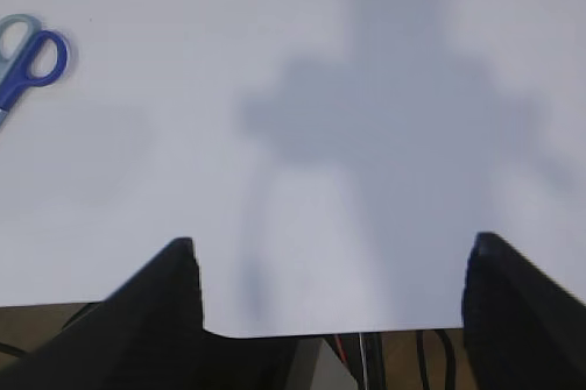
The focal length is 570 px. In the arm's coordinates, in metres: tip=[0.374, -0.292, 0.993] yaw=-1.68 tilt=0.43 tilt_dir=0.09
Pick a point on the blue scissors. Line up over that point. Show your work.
Blue scissors: at (7, 85)
Where the gripper would land: (355, 174)
Error right in the picture ≈ -0.206 m
Error up in the picture ≈ 0.053 m
Picture right, in the arm's axes = (cos(yaw), sin(yaw)) = (cos(-1.68), sin(-1.68)) = (-0.109, -0.994)
Picture up, in the arm's axes = (-sin(yaw), cos(yaw)) = (0.994, -0.109)
Move = error right · picture right + error up · picture up = -0.206 · (-0.109, -0.994) + 0.053 · (0.994, -0.109) = (0.075, 0.199) m
Target = tip + move = (0.374, -0.292) + (0.075, 0.199) = (0.449, -0.093) m
Length of the move = √(0.075² + 0.199²) = 0.213 m
Lined up to begin with (within 0.02 m)? 0.213 ≥ 0.02, so no
